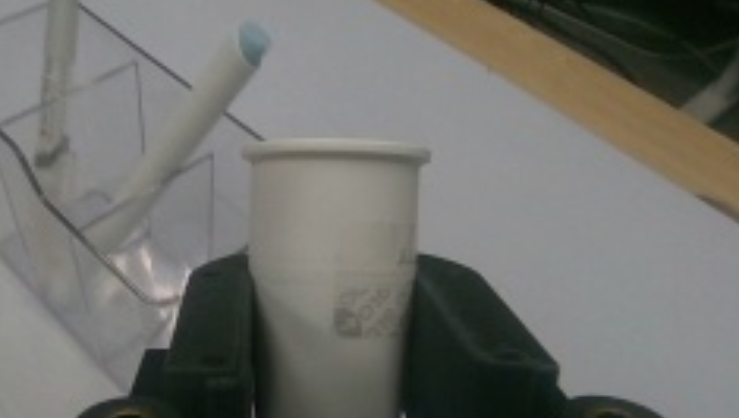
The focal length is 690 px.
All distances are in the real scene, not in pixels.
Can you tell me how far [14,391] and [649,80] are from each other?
5.882ft

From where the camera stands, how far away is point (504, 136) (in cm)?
40.9

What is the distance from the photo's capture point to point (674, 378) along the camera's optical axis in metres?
0.315

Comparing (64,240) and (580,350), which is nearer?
(64,240)

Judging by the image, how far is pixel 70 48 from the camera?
24.5 cm

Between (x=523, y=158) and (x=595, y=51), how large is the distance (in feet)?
5.133

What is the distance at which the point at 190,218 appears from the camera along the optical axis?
0.248 m

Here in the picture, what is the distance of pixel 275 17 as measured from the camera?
45.1 cm

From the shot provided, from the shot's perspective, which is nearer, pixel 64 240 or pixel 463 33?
pixel 64 240

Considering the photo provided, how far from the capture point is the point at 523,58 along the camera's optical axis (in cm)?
50.2

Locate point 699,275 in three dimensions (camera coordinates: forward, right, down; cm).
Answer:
(36.3, 15.9, 3.4)

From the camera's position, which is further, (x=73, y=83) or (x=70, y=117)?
(x=73, y=83)

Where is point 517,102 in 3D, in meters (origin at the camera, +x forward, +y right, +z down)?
(0.435, 0.085, -0.063)

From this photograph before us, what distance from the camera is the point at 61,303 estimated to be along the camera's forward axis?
24.6 centimetres

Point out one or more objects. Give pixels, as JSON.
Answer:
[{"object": "white tube", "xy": [331, 363]}]

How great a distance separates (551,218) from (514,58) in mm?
168

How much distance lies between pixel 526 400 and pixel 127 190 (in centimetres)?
19.0

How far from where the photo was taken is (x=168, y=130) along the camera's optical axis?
22.5 centimetres
